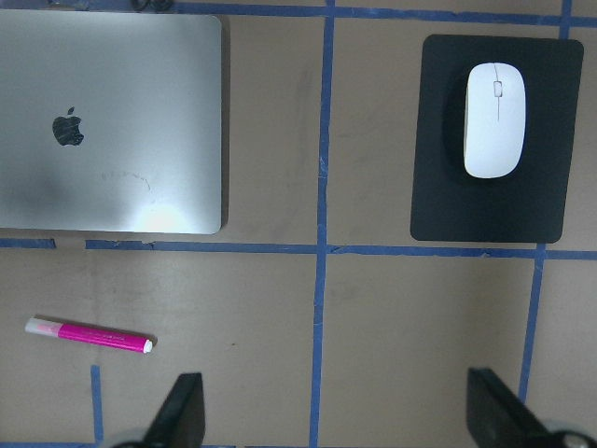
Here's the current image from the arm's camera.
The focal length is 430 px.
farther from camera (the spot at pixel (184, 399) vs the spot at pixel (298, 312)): spot at pixel (298, 312)
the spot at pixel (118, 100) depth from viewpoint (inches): 16.6
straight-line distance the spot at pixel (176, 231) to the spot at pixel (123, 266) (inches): 2.8
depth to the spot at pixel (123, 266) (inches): 17.9
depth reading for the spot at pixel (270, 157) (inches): 17.3
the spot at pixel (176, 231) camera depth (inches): 17.4
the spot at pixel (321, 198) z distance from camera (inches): 17.6
